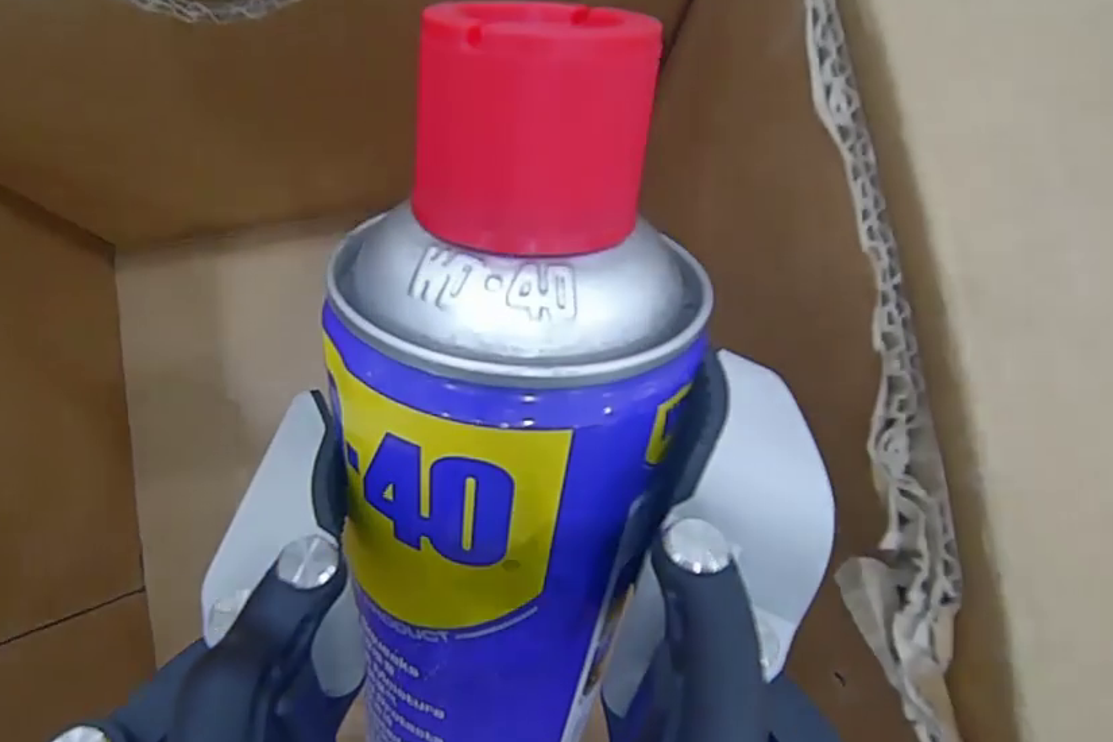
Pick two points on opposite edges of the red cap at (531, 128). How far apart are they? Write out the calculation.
Actual size ≈ 3.0 cm
Opposite edges: (417, 122), (647, 135)
Apparent size = sqrt((647 - 417)^2 + (135 - 122)^2) = 230 px
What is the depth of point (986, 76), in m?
0.11
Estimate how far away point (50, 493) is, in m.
0.21
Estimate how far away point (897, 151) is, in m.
0.11
